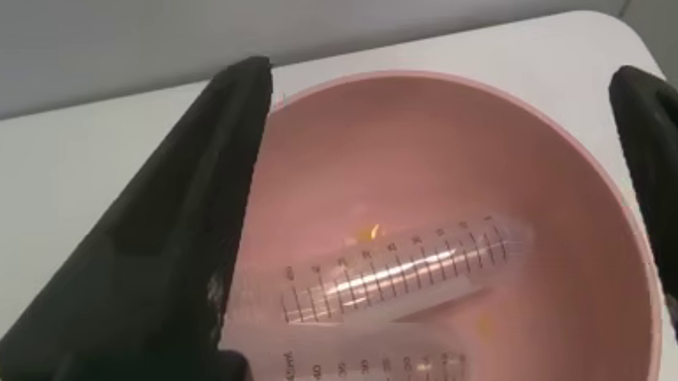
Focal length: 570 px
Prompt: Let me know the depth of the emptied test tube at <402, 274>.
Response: The depth is 8.6 in.

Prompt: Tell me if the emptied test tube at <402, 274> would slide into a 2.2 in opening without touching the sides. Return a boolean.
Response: true

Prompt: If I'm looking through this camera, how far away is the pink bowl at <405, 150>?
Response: Estimated at 9.1 in.

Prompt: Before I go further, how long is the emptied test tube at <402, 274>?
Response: About 4.4 in.

